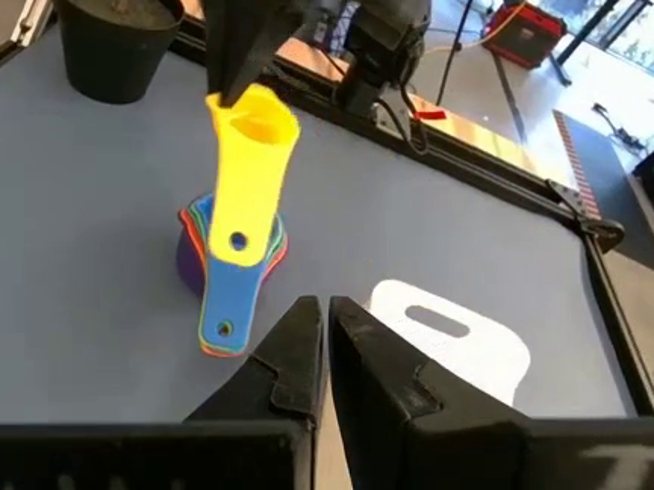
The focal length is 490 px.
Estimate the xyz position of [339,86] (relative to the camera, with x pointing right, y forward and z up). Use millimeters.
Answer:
(15, 650, 206)

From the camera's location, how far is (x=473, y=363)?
1.332 ft

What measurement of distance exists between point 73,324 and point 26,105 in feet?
0.800

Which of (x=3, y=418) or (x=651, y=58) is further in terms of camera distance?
(x=651, y=58)

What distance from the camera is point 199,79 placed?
591mm

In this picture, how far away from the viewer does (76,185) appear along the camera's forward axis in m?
0.407

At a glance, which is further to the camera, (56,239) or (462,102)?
(462,102)

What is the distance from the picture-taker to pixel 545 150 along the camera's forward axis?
137.98 inches

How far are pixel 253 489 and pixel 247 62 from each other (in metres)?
0.275

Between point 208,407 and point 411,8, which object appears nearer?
point 208,407

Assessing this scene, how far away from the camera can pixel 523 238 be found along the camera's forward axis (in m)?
0.670

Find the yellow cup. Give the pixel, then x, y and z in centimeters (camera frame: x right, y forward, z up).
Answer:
(250, 159), at (-4.3, 27.4, 4.8)

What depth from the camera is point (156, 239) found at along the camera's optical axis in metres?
0.408

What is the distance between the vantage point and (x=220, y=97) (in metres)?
0.289

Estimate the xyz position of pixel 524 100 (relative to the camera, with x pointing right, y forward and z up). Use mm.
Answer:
(1540, 4039, 1137)

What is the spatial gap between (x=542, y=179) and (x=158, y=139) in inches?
22.90

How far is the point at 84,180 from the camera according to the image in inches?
16.34
